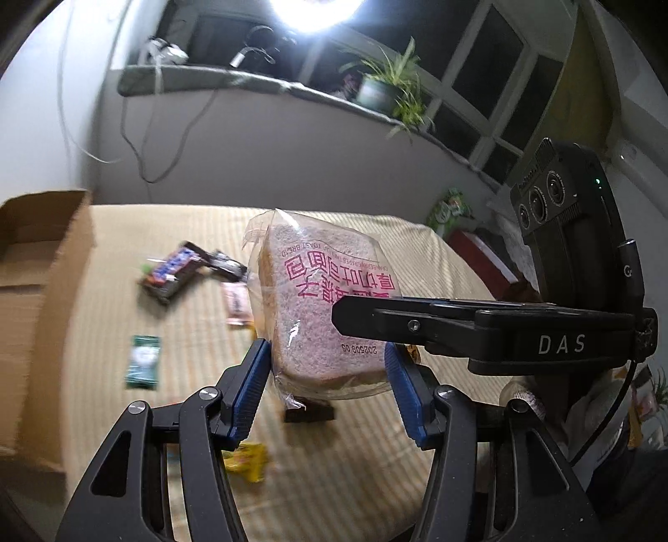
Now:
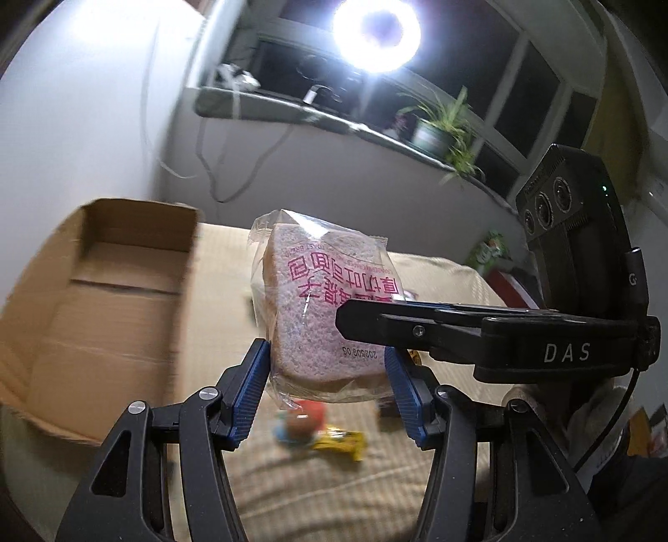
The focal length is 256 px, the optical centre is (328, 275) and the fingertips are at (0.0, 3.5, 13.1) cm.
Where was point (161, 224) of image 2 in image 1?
[58, 214]
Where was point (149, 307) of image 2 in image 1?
[43, 303]
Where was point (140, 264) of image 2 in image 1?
[41, 260]
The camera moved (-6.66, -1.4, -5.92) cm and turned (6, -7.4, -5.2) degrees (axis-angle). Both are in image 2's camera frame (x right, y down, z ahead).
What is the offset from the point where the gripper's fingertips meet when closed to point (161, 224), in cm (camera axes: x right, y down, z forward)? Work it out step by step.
Match in image 1: (58, 214)
Lens distortion: too large to triangulate
Estimated depth ≈ 25.2 cm
Right of the camera ≈ -19.8 cm
Down from the camera ≈ -6.0 cm
Offset = (right, down, depth) - fingertips = (-19.8, -6.0, 25.2) - (0.0, 3.5, 13.1) = (-19.8, -9.5, 12.1) cm
Between the fingers? no
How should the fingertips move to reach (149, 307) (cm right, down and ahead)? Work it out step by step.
Match in image 1: (43, 303)
Lens distortion: too large to triangulate
Estimated depth ≈ 20.4 cm
Right of the camera ≈ -17.5 cm
Down from the camera ≈ 3.1 cm
Offset = (right, down, depth) - fingertips = (-17.5, 3.1, 20.4) - (0.0, 3.5, 13.1) = (-17.5, -0.4, 7.3) cm
Between the fingers? no
